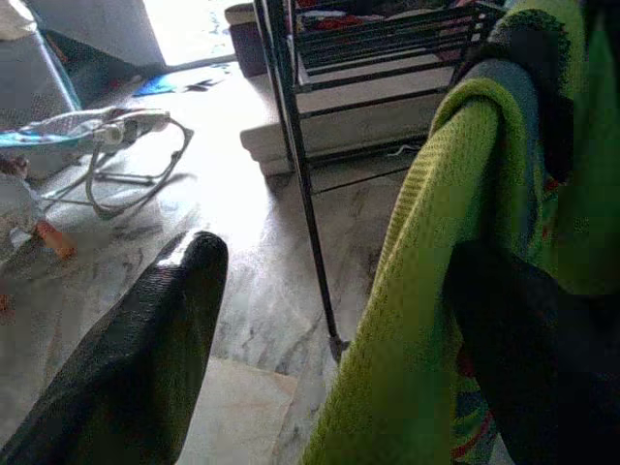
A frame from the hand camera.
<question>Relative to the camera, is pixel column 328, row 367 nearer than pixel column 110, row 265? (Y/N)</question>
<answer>Y</answer>
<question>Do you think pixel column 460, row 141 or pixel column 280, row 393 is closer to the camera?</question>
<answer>Pixel column 460, row 141</answer>
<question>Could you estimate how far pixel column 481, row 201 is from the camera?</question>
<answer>88 millimeters</answer>
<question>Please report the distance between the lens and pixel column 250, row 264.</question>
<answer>1020 millimeters</answer>
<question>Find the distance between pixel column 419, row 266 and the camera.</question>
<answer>74 millimeters</answer>
